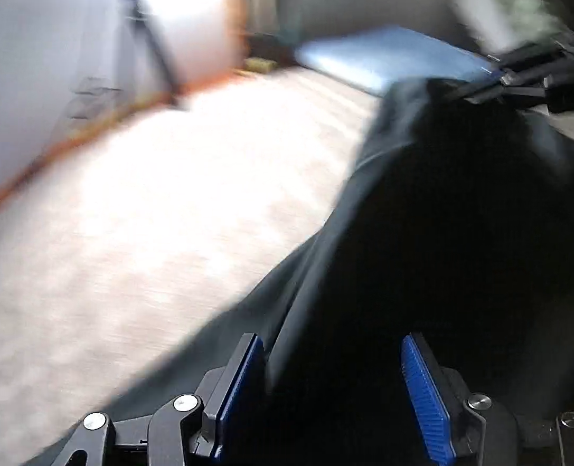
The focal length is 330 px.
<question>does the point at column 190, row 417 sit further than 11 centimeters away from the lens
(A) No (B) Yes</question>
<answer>A</answer>
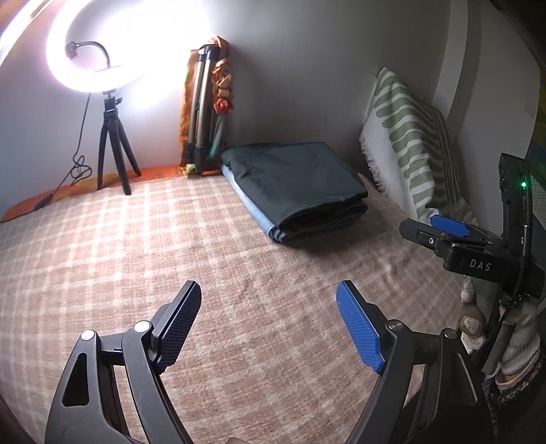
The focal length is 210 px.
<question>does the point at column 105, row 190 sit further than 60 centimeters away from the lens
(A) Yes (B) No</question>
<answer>B</answer>
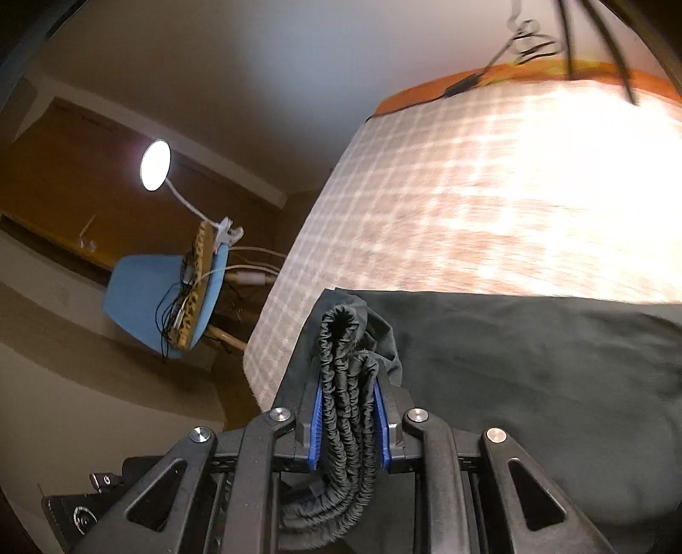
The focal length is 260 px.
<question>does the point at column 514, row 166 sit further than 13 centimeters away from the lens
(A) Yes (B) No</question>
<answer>A</answer>
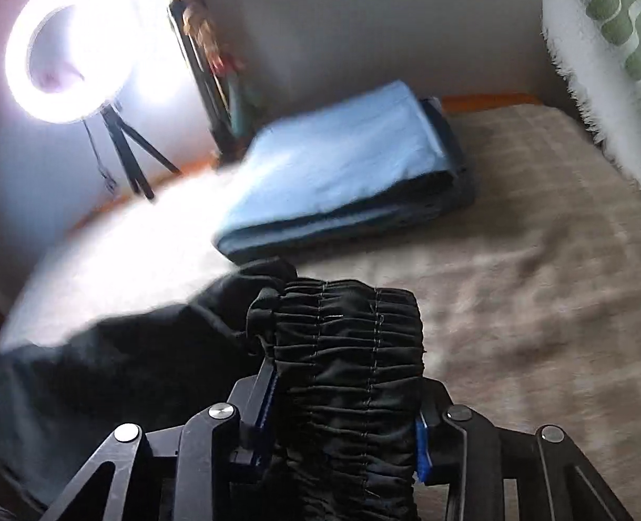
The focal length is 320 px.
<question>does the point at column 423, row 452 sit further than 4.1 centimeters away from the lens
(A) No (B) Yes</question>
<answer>B</answer>
